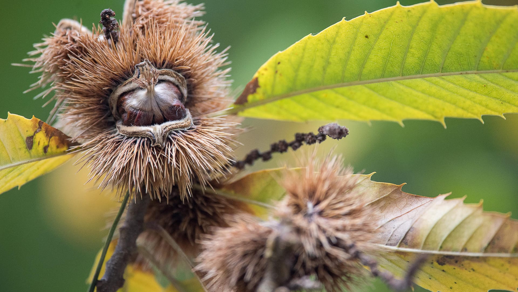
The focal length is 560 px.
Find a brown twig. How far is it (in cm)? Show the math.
Pixel: (295, 143)
Edge pixels: (231, 164), (346, 128)
Span in the image = √((346 − 231)² + (164 − 128)²) = 121 px
Real span ≈ 4.3 cm
Depth = focal length × real span / span in the image = 560 × 4.3 / 121 = 19.9 cm
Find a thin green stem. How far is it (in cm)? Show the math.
Pixel: (108, 242)
Edge pixels: (89, 291), (128, 192)
Span in the image = √((128 − 89)² + (291 − 192)²) = 106 px
Real span ≈ 3.9 cm
Depth = focal length × real span / span in the image = 560 × 3.9 / 106 = 20.6 cm
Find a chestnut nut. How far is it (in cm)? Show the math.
Pixel: (150, 97)
Edge pixels: (110, 107), (186, 89)
Span in the image = √((186 − 110)² + (107 − 89)²) = 78 px
Real span ≈ 2.7 cm
Depth = focal length × real span / span in the image = 560 × 2.7 / 78 = 19.4 cm
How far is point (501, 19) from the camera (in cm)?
17.8
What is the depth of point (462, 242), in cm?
17.3
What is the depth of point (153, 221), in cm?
21.4
